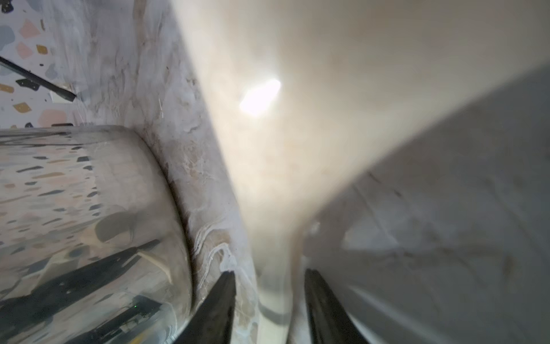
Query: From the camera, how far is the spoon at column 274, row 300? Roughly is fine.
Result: Around 12cm
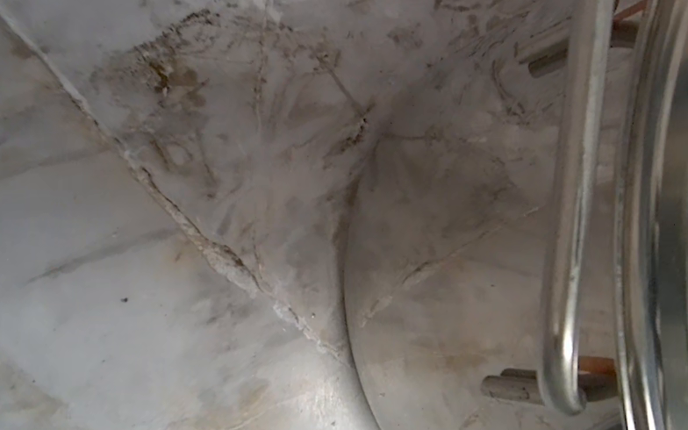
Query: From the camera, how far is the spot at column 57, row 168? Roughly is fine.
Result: Around 23cm
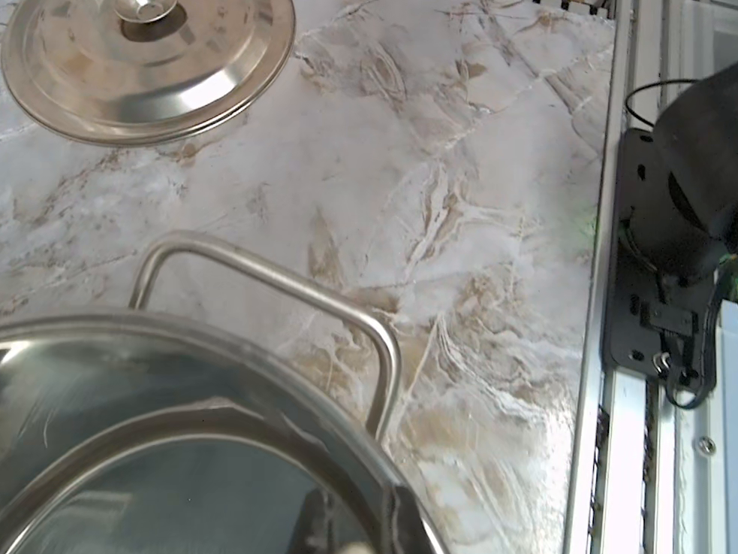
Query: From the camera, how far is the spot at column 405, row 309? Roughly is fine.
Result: Around 36cm
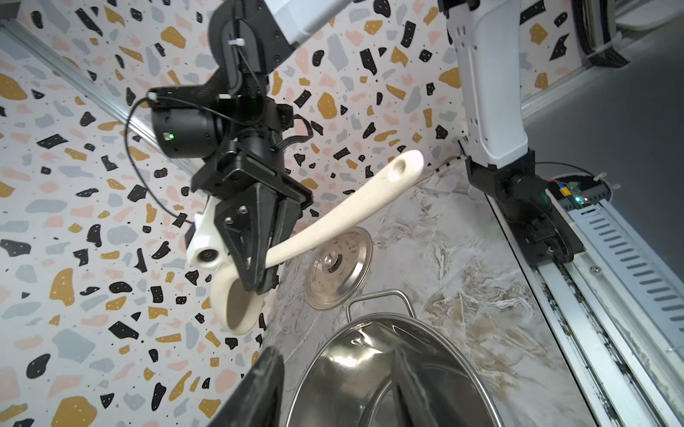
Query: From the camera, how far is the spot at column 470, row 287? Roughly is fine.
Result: Around 42cm
